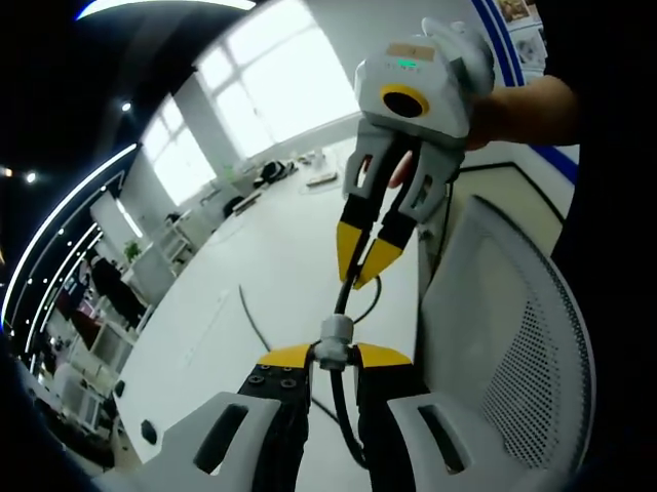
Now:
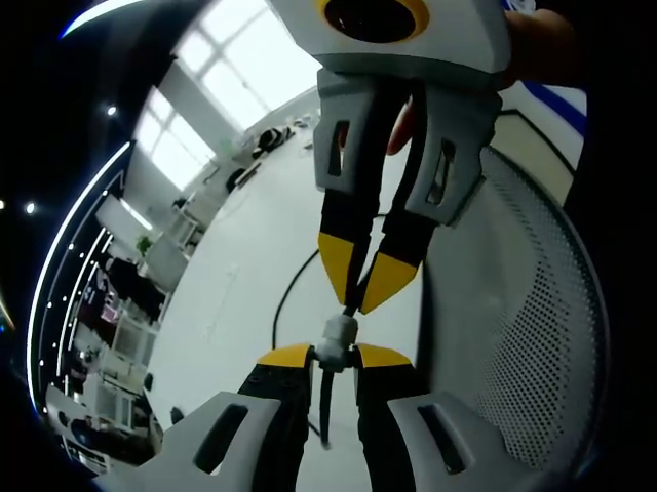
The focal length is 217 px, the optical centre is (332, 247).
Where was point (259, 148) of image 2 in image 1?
[261, 178]
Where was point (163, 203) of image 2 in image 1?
[157, 214]
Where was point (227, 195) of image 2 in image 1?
[223, 219]
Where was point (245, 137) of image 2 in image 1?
[247, 165]
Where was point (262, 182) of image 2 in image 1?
[260, 212]
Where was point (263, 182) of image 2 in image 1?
[261, 213]
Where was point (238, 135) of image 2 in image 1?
[241, 162]
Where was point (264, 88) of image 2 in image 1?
[274, 118]
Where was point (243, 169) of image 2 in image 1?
[242, 197]
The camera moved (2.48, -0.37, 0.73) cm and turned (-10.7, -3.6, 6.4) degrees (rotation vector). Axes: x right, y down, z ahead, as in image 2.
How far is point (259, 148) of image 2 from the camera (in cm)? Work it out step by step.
In image 1: (261, 178)
Lens distortion: too large to triangulate
Estimated depth ≈ 141.3 cm
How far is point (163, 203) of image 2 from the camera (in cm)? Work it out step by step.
In image 1: (157, 214)
Lens distortion: too large to triangulate
Estimated depth ≈ 349.4 cm
